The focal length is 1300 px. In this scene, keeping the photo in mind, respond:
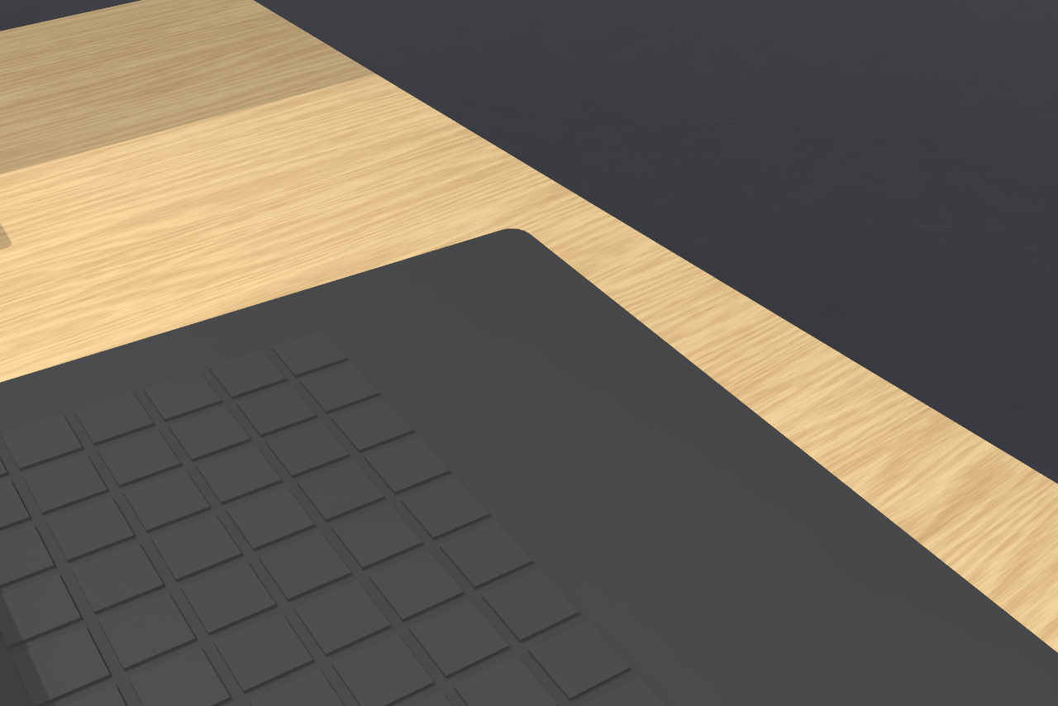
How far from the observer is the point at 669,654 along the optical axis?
28.6 cm

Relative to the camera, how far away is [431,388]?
36.1 centimetres

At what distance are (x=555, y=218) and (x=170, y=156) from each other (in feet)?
0.498

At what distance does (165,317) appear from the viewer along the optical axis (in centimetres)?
41.0

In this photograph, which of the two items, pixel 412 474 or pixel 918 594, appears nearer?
pixel 918 594

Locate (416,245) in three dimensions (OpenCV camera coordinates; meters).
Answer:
(-0.039, -0.037, 0.451)

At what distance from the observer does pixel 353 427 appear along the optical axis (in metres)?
0.345

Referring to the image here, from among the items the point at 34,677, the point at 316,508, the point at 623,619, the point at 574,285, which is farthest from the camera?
the point at 574,285

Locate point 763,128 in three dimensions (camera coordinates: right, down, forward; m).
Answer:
(0.351, -0.336, 1.946)

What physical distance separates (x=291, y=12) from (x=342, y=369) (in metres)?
2.013

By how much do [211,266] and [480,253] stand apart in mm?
92

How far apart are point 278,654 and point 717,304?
0.203 metres

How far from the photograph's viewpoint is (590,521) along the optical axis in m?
0.320

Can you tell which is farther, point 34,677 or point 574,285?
point 574,285

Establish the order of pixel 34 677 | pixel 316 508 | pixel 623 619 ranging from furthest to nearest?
pixel 316 508 → pixel 623 619 → pixel 34 677

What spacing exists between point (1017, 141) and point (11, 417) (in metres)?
1.844

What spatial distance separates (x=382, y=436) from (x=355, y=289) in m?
0.073

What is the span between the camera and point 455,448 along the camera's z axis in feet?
1.118

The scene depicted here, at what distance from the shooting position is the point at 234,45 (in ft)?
1.926

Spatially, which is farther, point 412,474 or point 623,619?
point 412,474

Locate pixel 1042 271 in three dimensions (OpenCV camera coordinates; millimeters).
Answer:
(648, -103, 1639)

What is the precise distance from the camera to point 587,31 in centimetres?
223.4

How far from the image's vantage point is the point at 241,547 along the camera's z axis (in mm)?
308
